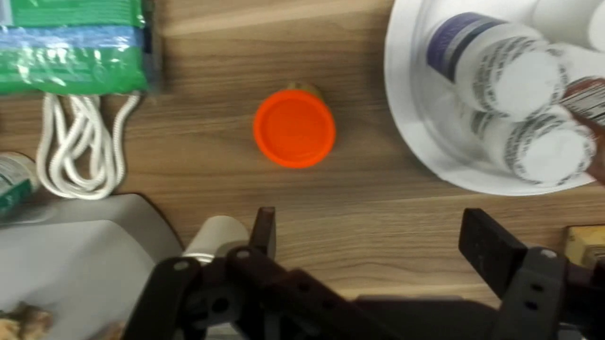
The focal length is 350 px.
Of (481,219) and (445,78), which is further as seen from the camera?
(445,78)

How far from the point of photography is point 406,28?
0.699 ft

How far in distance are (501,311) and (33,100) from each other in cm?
33.6

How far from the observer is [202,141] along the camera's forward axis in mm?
282

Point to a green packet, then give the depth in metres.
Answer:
(71,46), 0.215 metres

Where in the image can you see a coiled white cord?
[80,151]

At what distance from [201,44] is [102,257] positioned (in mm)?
166

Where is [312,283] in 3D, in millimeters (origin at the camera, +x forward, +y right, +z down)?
(93, 2, 30)

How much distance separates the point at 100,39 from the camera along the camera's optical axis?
21.4 centimetres

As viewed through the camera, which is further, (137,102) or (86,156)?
(86,156)

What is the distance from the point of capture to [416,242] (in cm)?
31.9

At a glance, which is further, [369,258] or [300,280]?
[369,258]

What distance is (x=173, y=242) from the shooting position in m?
0.324

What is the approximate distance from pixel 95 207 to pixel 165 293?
0.239m

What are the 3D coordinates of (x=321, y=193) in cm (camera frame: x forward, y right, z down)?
(30.0, 1.5, 1.9)

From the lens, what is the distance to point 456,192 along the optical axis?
29.1cm

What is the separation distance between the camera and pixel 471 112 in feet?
0.751

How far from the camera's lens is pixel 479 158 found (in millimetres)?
262

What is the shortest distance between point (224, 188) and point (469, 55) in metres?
0.212
